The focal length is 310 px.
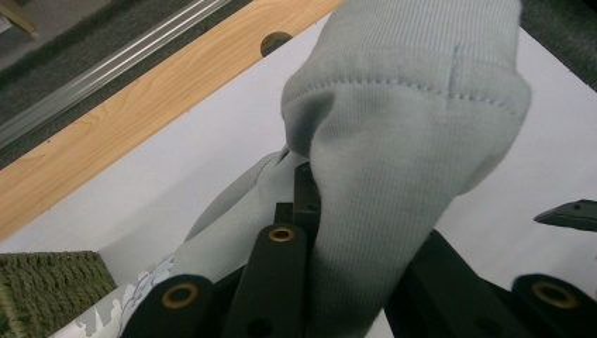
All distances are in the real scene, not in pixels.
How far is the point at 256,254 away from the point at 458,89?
0.06 meters

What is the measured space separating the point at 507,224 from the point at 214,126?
0.35m

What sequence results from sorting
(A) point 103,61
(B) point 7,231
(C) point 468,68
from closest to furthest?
(C) point 468,68
(B) point 7,231
(A) point 103,61

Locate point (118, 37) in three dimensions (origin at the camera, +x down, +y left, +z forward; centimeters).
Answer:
(-47.8, 65.1, 109.8)

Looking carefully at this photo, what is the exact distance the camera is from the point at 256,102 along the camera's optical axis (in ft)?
1.23

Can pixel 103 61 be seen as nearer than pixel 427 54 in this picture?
No

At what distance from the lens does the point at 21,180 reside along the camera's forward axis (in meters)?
0.39

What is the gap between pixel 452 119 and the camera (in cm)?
6.3

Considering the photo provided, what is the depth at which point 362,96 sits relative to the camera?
2.74 inches

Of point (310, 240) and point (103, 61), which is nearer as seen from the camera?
point (310, 240)

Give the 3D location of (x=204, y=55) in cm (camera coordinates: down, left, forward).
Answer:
(-15.6, 12.9, 41.7)

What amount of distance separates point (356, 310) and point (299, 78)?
6.2 cm

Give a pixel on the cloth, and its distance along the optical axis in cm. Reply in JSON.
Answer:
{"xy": [394, 141], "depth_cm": 6.6}

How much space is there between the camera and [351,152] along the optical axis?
2.85 inches

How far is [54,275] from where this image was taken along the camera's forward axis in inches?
10.70

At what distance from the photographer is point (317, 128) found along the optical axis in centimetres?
8.5

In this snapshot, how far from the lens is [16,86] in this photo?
108.4 centimetres

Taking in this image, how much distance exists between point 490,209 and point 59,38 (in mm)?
1435
